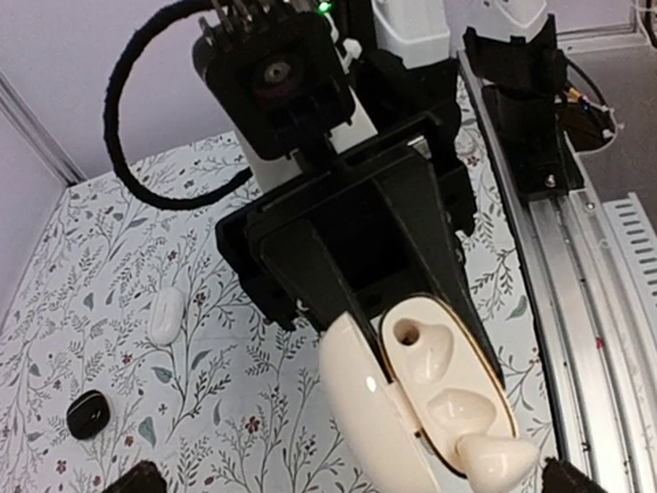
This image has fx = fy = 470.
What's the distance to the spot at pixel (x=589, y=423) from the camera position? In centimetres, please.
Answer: ~28 centimetres
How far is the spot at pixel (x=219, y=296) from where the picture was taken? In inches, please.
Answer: ~19 inches
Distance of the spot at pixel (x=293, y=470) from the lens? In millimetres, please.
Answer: ~336 millimetres
